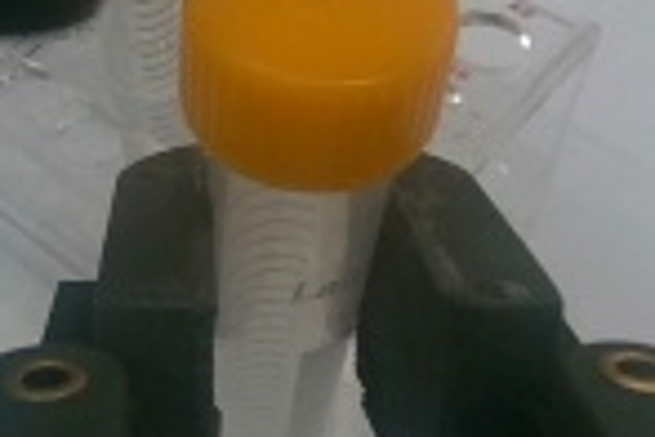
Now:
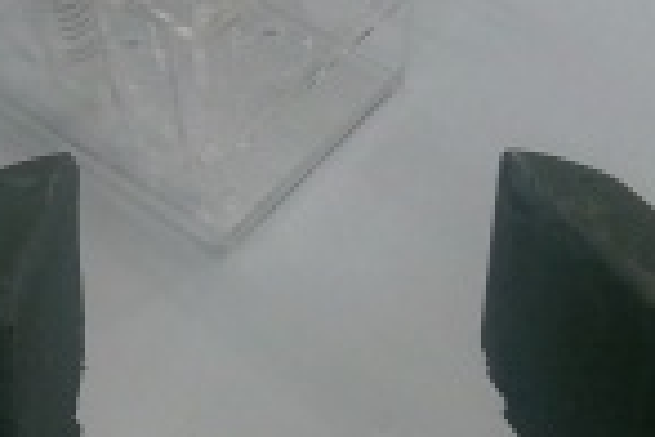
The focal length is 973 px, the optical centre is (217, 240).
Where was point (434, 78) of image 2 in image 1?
[556, 242]
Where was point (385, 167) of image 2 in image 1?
hidden
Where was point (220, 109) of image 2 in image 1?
hidden
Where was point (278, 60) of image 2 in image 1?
hidden
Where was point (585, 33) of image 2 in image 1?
out of view
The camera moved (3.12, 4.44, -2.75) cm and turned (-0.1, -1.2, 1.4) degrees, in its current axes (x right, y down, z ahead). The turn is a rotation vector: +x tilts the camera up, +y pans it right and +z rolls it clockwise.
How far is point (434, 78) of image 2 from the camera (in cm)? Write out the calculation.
In image 1: (556, 242)
Lens distortion: small
Corrected for the turn = (556, 242) rotated by (0.1, 1.2, -1.4) degrees = (579, 232)
Shift in y = 232 − 78 = 154 px
Pixels from centre = 232 − 240 = -8 px
Depth = (focal length × move down − pixels from centre × move ahead) / shift = (973 × 4.44 − (-8) × (-2.75)) / 154 = (4320.12 − 22) / 154 = 4298.12 / 154 = 27.9 cm
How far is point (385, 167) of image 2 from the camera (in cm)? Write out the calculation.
In image 1: hidden, so can't triangulate
Estimated depth ≈ 25.8 cm
